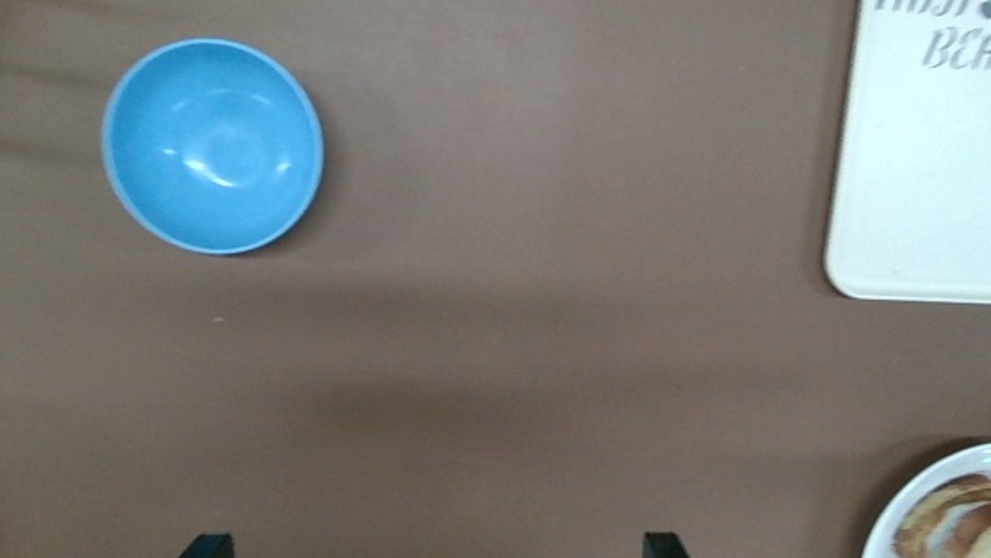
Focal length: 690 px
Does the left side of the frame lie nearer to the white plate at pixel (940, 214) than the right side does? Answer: No
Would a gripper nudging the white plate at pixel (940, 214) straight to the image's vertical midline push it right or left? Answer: Left
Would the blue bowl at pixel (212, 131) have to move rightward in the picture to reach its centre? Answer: Yes
